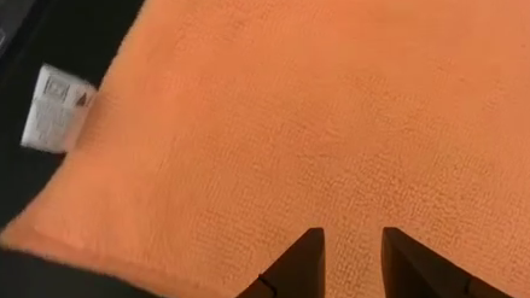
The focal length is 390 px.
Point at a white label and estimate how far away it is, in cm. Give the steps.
Position in the image: (54, 111)
Edges: (48, 151), (69, 73)
Apparent span = √((69 − 48)² + (151 − 73)²) = 81 px
True span ≈ 2.7 cm
Distance from the camera = focal length × true span / apparent span = 390 × 2.7 / 81 = 13.0 cm
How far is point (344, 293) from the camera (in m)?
0.132
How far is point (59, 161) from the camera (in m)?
0.132
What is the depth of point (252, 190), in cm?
13.5
